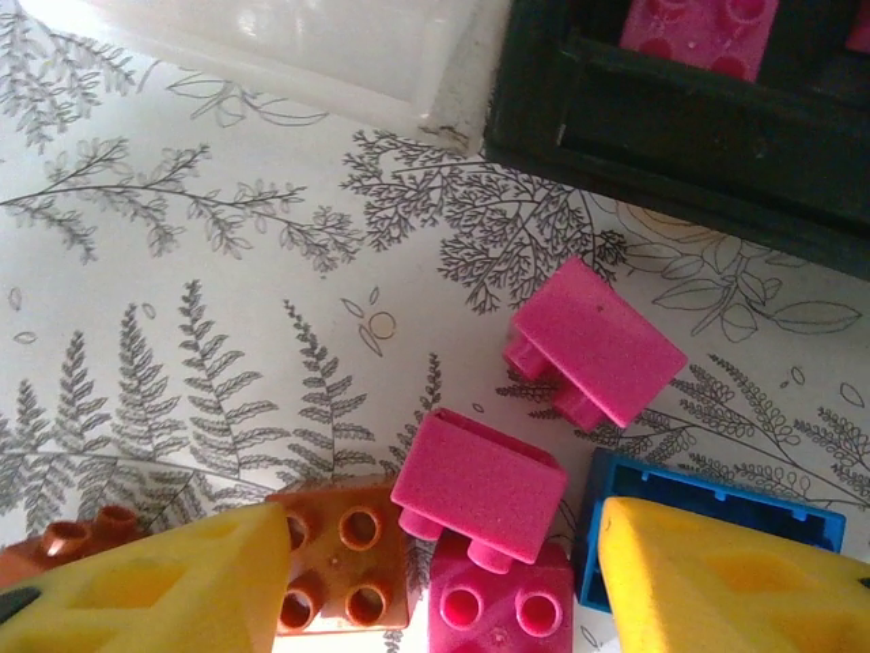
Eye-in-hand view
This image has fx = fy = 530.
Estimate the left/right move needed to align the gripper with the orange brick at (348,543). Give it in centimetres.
2.1 centimetres left.
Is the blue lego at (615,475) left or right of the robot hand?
Right.
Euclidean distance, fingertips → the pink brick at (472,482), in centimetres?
1.5 centimetres.
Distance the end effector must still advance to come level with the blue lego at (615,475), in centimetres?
2.0 centimetres.
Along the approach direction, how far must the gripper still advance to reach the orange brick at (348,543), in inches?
0.6 inches.
